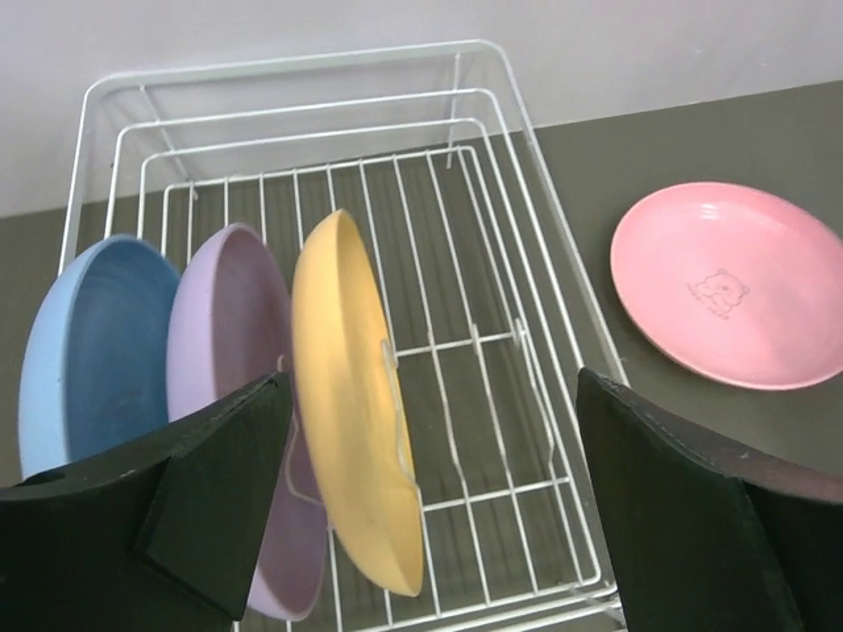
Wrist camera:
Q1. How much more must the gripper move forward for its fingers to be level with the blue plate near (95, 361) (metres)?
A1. 0.059

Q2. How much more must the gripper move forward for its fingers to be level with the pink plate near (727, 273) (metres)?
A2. 0.230

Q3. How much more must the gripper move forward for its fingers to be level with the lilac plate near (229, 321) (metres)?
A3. 0.086

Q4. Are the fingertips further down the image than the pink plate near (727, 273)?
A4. yes

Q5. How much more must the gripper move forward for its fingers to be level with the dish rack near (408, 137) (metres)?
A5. 0.353

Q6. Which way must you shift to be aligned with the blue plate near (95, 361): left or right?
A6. left

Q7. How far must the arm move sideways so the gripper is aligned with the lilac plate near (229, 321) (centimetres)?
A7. 10.4 left

